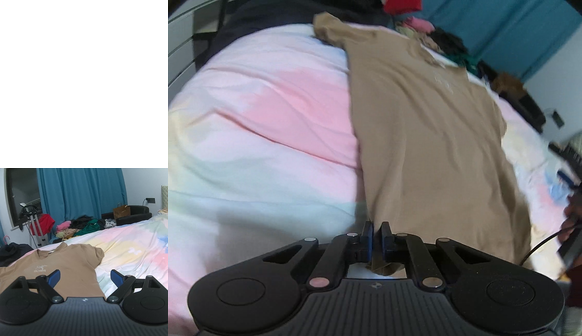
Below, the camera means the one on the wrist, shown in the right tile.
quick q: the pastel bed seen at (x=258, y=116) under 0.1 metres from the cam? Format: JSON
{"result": false}
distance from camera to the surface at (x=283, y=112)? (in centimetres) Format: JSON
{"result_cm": 22.6}
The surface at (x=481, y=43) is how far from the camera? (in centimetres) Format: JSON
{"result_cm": 123.5}
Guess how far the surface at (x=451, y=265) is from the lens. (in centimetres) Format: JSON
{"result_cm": 7.3}
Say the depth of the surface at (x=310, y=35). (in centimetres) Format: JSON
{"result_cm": 34.3}
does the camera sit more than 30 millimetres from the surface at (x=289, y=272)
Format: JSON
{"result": true}
